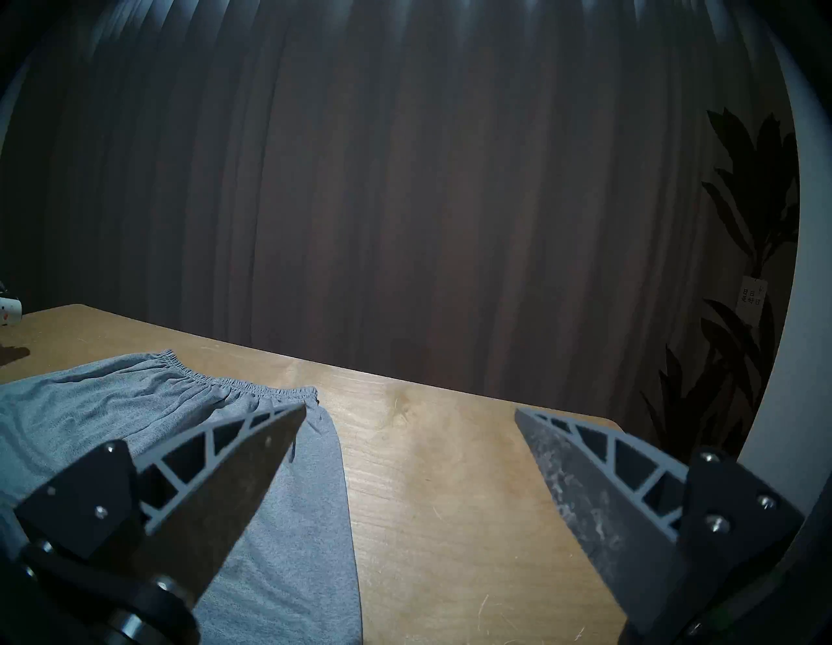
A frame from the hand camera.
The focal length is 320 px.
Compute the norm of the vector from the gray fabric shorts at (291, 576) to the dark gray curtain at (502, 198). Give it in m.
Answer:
1.074
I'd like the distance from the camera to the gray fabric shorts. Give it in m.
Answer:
0.181
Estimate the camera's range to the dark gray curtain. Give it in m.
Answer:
1.012
